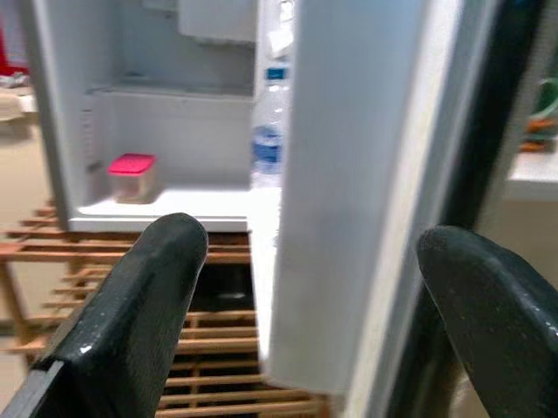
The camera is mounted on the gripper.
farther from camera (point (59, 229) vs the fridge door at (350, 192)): Point (59, 229).
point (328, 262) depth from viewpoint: 228 millimetres.
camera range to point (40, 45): 446 millimetres.
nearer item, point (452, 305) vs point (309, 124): Point (452, 305).
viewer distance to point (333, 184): 208 millimetres.
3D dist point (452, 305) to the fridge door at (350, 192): 126 millimetres.
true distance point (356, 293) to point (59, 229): 516 millimetres.
